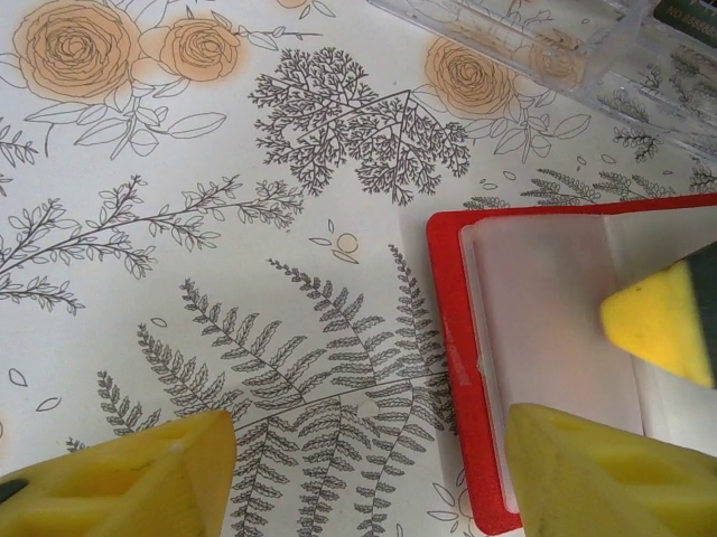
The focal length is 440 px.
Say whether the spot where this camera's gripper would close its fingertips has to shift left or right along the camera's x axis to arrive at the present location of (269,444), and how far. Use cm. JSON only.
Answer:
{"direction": "left", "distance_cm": 3.2}

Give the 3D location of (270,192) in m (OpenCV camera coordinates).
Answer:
(-0.033, -0.027, 0.155)

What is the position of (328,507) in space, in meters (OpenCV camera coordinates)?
(-0.011, 0.077, 0.141)

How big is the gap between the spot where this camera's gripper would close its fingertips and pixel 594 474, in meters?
0.045

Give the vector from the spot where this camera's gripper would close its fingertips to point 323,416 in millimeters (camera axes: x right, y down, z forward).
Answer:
(-15, 15, 52)

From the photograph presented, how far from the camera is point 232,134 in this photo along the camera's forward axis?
0.157m

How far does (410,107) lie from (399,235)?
2.06 inches

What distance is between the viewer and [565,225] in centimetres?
16.4

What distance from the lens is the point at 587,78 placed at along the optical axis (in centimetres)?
18.9

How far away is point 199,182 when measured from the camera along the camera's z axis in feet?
0.497

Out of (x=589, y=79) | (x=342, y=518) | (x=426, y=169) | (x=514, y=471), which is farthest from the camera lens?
(x=589, y=79)

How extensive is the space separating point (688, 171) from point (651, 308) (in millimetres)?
102

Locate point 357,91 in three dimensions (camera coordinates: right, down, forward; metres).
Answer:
(-0.002, -0.069, 0.169)

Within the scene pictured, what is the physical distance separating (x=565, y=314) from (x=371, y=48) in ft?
0.415

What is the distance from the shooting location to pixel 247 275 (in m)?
0.149

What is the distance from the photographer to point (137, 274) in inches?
5.61

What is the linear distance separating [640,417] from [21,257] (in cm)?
21.8

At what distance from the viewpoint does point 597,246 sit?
0.166 metres

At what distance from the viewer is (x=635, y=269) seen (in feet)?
0.552

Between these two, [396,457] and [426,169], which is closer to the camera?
[396,457]

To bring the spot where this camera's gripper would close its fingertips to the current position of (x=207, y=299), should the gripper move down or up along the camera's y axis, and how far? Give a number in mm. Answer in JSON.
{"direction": "up", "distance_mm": 24}

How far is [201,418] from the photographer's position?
85 mm

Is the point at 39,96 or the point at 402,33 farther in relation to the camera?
the point at 402,33

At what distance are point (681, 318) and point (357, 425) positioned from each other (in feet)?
0.333

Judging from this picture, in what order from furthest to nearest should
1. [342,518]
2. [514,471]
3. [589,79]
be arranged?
[589,79] > [342,518] > [514,471]

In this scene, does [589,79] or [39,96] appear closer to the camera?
[39,96]

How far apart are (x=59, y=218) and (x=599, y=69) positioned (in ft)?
0.729
